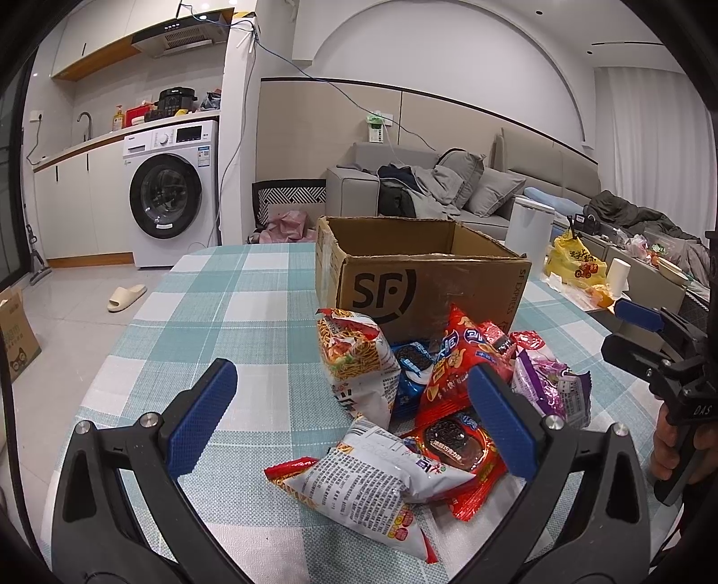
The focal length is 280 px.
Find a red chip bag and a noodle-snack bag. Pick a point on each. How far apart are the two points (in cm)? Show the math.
Red chip bag: pixel (465, 345), depth ≈ 20.4 cm
Noodle-snack bag: pixel (362, 369), depth ≈ 20.7 cm
Offset across the image ≈ 8.4 cm
Depth offset = 20.7 − 20.4 = 0.3 cm
Total distance = √(offset across the image² + depth offset²) = √(8.4² + 0.3²) = 8.4 cm
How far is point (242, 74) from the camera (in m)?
1.390
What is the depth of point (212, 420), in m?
0.081
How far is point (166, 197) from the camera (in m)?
1.533
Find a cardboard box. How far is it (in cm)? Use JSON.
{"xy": [400, 272], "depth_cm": 26.1}
